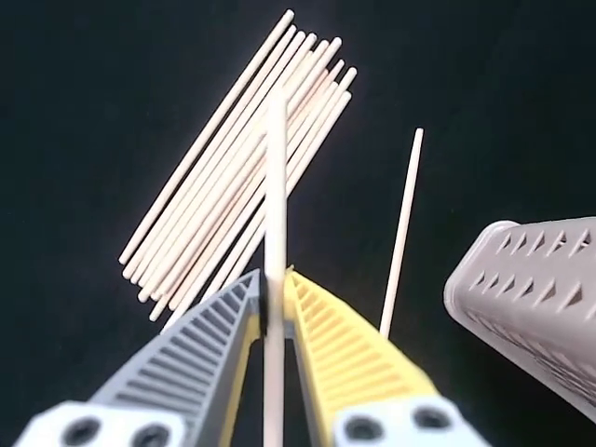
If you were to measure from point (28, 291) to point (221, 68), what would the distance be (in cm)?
18.9

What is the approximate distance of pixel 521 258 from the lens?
212 millimetres

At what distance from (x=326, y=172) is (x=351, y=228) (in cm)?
4.0

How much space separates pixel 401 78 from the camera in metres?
0.28

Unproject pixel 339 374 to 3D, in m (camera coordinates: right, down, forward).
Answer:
(0.011, 0.034, 0.091)

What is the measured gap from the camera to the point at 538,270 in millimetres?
189

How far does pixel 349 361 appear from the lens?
0.09 metres

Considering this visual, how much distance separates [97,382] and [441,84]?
0.29 m

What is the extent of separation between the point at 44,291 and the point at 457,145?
0.28 meters

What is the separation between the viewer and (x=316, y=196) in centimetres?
27.5

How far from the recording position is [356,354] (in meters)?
0.10

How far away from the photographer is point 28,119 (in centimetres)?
27.4

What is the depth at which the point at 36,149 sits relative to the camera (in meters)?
0.27

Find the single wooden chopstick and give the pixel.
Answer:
(277, 186)

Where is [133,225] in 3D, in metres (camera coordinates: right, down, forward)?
(-0.099, 0.005, 0.273)
